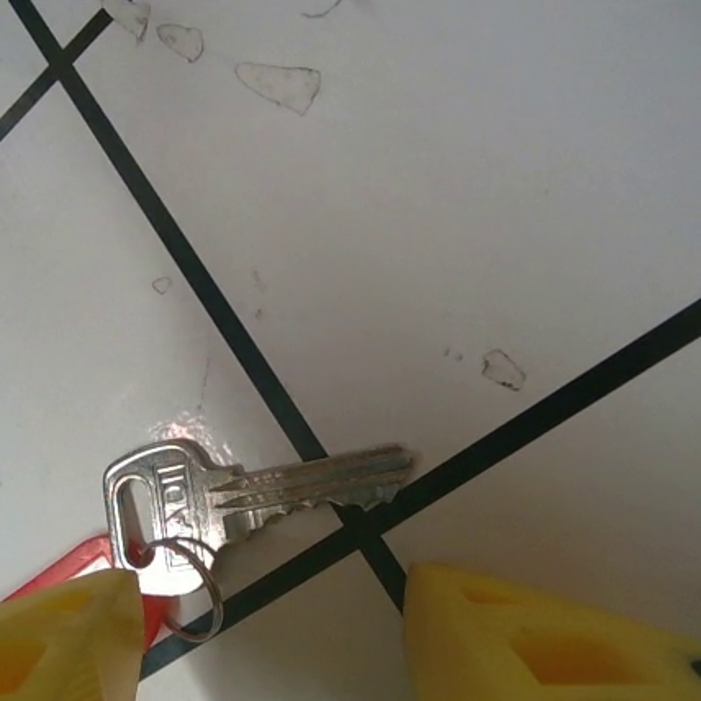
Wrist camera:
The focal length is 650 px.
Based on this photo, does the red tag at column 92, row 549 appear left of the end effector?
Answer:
Yes.
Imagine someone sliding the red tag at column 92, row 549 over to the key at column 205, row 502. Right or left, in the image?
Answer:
right
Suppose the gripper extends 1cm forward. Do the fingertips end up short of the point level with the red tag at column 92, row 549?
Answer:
Yes.
